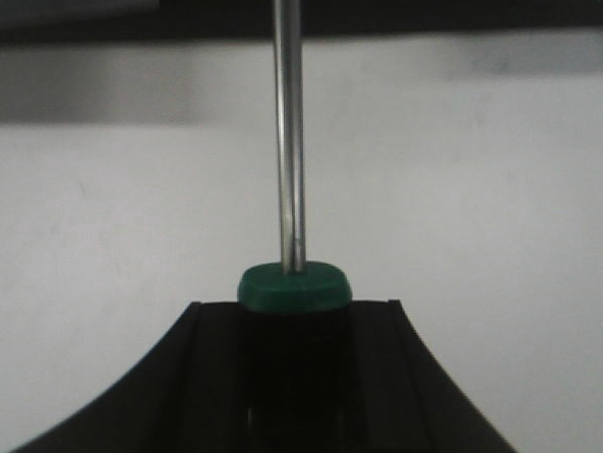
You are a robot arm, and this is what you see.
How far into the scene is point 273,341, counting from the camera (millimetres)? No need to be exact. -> 96 millimetres
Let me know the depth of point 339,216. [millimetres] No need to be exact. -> 435 millimetres
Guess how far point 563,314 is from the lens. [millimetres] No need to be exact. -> 411 millimetres
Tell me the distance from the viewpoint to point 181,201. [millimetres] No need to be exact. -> 426 millimetres
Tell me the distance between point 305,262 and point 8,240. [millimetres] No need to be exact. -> 368 millimetres
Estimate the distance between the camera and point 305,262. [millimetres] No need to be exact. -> 107 millimetres
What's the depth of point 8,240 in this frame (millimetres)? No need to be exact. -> 394 millimetres
